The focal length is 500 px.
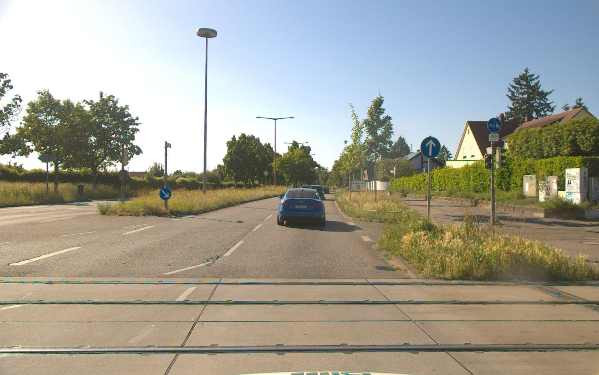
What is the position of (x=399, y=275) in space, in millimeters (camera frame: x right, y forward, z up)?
(1762, 9351, -1605)

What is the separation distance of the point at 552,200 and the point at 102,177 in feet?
209

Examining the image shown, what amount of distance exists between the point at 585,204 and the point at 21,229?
22.5 meters

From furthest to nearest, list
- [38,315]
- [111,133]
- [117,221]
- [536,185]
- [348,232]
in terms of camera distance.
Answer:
[111,133]
[536,185]
[117,221]
[348,232]
[38,315]

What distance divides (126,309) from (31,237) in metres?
10.1

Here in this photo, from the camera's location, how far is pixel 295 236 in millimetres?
16120

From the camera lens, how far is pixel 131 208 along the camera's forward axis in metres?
24.5

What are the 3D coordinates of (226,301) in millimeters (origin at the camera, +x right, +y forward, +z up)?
(-1085, 7021, -1547)

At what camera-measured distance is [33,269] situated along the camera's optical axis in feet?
30.8

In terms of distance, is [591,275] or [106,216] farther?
[106,216]

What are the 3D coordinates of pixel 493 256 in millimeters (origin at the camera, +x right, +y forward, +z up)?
(3536, 9420, -1283)

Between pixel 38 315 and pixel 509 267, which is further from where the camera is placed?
pixel 509 267

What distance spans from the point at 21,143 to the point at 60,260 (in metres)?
41.3

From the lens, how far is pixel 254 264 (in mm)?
10325

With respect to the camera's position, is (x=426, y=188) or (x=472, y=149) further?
(x=472, y=149)

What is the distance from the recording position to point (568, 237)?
52.8ft

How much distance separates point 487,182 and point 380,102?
35.0 feet

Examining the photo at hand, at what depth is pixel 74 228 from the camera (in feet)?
57.5

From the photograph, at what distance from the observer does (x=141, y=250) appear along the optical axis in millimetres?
12141

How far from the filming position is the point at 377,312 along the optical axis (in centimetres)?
655

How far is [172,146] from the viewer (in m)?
25.6

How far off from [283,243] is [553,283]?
7194 millimetres

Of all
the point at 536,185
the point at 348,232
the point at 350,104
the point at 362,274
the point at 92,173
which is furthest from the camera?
the point at 92,173
